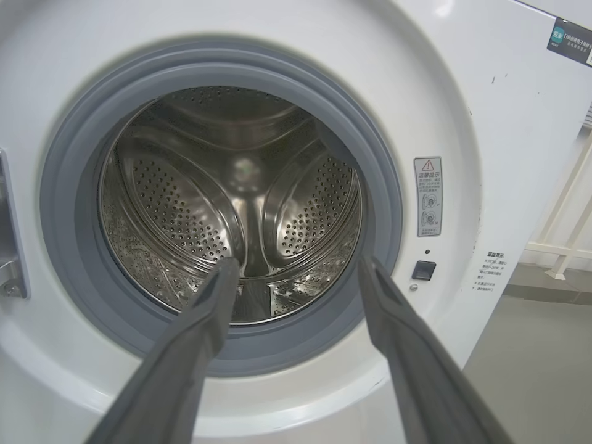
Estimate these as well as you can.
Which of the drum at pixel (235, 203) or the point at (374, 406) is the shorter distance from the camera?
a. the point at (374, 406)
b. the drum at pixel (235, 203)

a.

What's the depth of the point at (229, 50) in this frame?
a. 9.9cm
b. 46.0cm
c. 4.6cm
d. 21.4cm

d.

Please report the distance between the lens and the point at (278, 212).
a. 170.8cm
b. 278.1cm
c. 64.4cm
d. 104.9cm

c.

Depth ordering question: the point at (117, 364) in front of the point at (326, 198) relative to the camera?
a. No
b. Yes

b.

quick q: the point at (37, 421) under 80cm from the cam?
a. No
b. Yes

b.

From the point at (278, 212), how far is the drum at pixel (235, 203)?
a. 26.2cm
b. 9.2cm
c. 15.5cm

b.

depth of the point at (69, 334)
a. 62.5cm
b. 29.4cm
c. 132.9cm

b.

